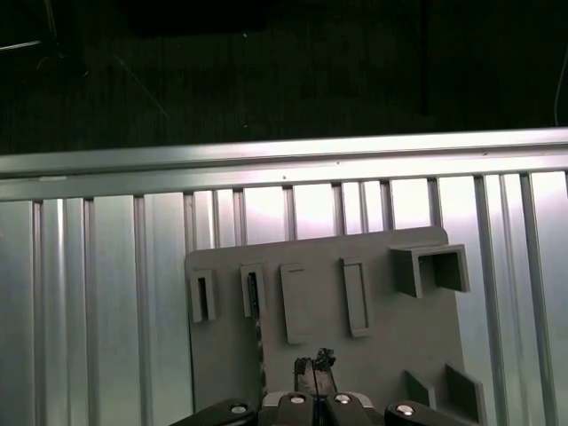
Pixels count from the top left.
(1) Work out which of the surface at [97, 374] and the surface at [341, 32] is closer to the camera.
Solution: the surface at [97, 374]
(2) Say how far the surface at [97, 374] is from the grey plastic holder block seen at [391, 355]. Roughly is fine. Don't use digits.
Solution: twenty-three centimetres
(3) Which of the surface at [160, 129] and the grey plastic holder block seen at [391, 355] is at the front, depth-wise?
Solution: the grey plastic holder block seen at [391, 355]
